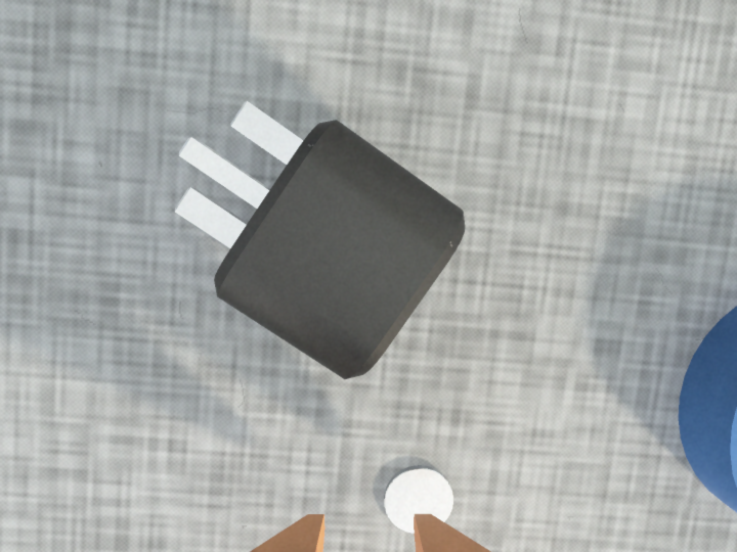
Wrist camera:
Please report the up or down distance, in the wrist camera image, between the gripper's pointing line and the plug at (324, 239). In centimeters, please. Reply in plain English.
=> Just 7.1 cm up.
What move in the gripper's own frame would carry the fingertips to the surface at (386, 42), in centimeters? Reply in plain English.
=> You'd move 0.4 cm to the right, 11.3 cm up and 1.9 cm forward.
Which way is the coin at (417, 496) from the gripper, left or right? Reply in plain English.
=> Right, judging by the image.
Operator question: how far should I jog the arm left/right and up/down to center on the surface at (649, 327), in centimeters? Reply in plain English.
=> Move 7.3 cm to the right and 4.3 cm up.
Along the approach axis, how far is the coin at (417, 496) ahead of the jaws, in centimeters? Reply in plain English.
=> Approx. 1.1 cm.
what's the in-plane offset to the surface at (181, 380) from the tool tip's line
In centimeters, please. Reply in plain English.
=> Needs 4.7 cm to the left and 3.1 cm up to point at the surface at (181, 380).
